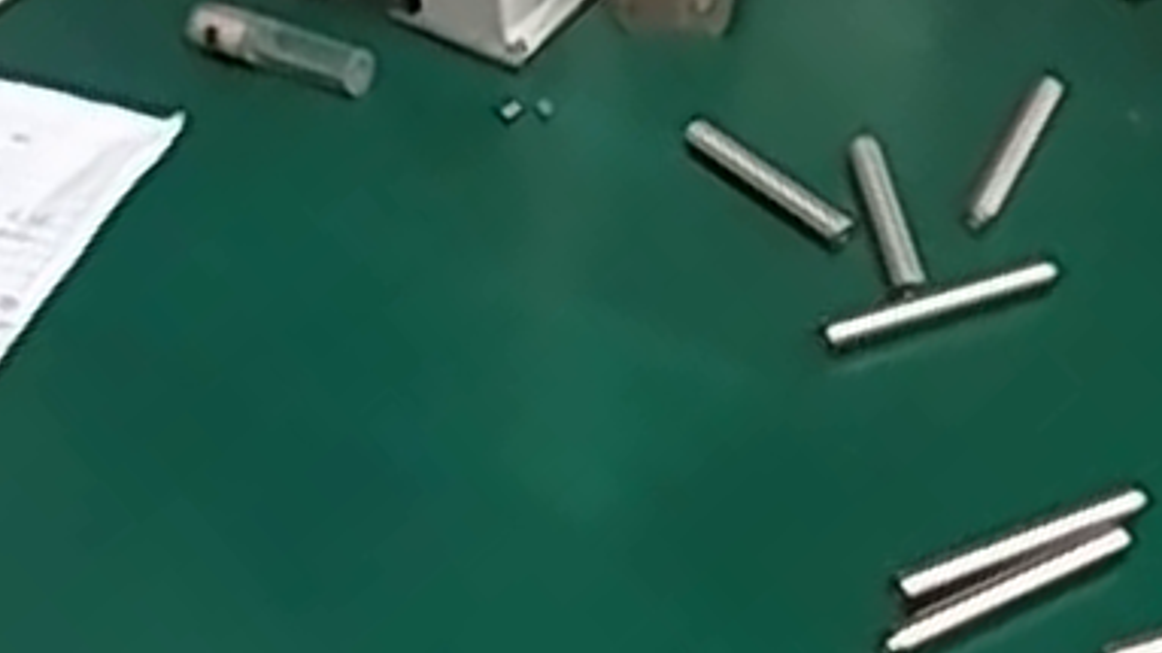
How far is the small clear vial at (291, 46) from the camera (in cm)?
61.4
